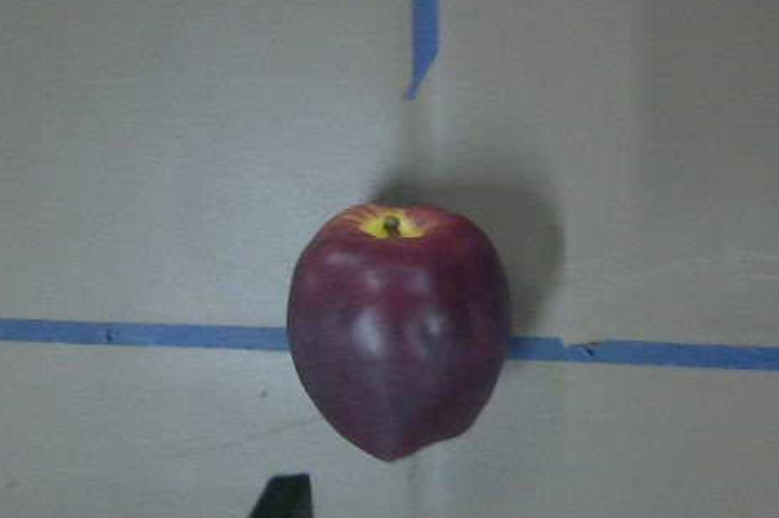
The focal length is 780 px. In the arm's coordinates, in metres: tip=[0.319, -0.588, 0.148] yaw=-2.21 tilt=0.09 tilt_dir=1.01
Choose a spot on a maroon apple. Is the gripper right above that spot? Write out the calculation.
Maroon apple: at (400, 291)
Spot straight below the gripper: (553, 309)
Gap right in the picture ~ -0.048 m
Gap up in the picture ~ 0.021 m
Picture right, in the arm's axes = (cos(yaw), sin(yaw)) = (cos(-2.21), sin(-2.21)) = (-0.597, -0.803)
Picture up, in the arm's axes = (-sin(yaw), cos(yaw)) = (0.803, -0.597)
Move = gap right * picture right + gap up * picture up = -0.048 * (-0.597, -0.803) + 0.021 * (0.803, -0.597) = (0.046, 0.026) m
New position = tip + move = (0.319, -0.588) + (0.046, 0.026) = (0.365, -0.562) m
Distance to move = sqrt(0.046**2 + 0.026**2) = 0.053 m
Lined up (within 0.02 m)? 0.053 >= 0.02, so no
